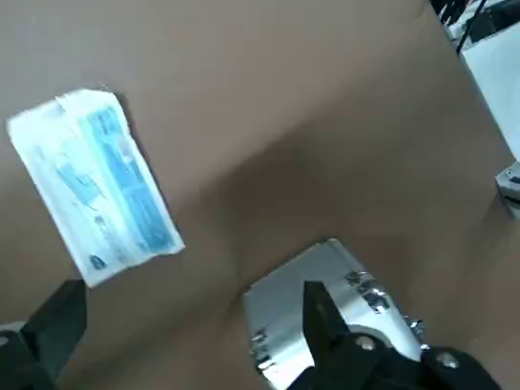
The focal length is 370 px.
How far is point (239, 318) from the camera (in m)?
0.54
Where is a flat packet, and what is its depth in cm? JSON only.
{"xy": [97, 182], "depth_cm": 47.6}
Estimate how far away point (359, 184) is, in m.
0.51
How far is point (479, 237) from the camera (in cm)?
54.0
